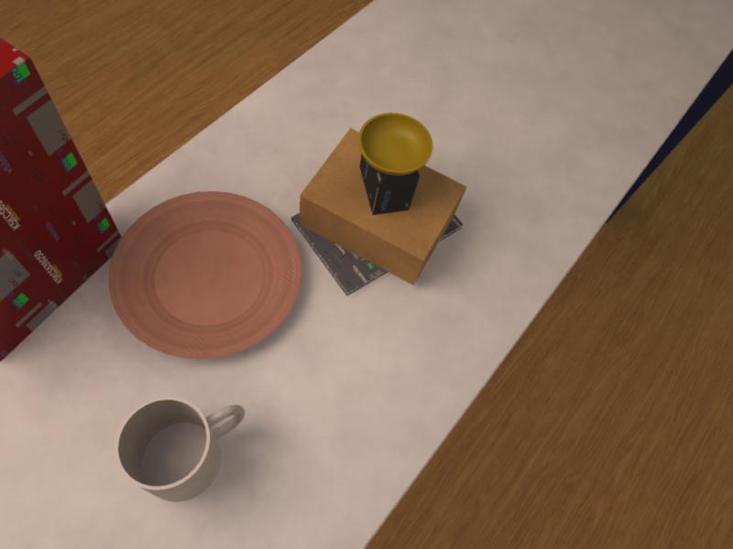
Which is nearest the camera out of the mug at <172, 446> and the spot at pixel <172, 240>? -> mug at <172, 446>
Report the depth value at the bowl at <395, 144>. In millimeters, please. Digits only. -> 656
How far is the box at <378, 234> from where the picture was taken (millimeters)? Digits only. -> 688
Along the viewing direction, how far away is the plate at <205, 274> (millimeters)? Digits only. -> 721
Assess if the spot at pixel <268, 292> is at a larger distance from the camera than the spot at pixel <118, 186>. -> no
How far does the spot at pixel <543, 515> lie from the point of view of this shot (millimeters)? Digits only. -> 1556
